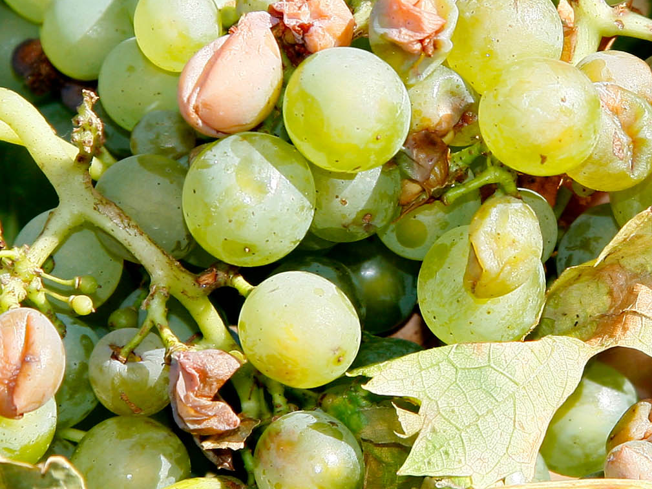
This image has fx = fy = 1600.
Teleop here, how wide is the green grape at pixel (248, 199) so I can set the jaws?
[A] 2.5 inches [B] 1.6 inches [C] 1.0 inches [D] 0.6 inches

D

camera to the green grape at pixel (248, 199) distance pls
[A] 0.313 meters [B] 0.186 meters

B

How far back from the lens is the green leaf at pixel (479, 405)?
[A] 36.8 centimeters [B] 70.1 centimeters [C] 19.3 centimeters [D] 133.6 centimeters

C

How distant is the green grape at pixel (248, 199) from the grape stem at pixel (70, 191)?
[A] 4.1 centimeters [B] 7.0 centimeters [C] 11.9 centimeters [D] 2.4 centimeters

D

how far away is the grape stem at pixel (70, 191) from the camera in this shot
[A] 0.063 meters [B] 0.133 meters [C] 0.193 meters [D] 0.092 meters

C

